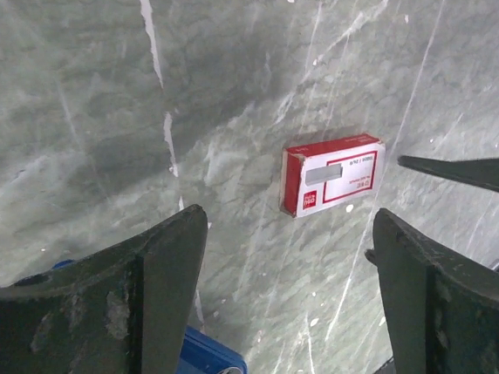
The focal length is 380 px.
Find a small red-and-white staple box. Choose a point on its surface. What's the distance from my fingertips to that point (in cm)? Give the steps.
Where the fingertips would meet: pixel (288, 211), depth ≈ 14.9 cm
Small red-and-white staple box: pixel (331, 169), depth ≈ 21.6 cm
Forward = object depth - fingertip depth = 21.6 - 14.9 = 6.7 cm
Right of the fingertips ≈ 2.2 cm
Down from the fingertips ≈ -1.6 cm
Straight-line distance = sqrt(forward^2 + right^2 + down^2) = sqrt(6.7^2 + 2.2^2 + (-1.6)^2) = 7.2 cm
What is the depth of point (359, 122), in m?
0.244
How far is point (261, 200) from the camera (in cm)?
21.2
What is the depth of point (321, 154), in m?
0.209
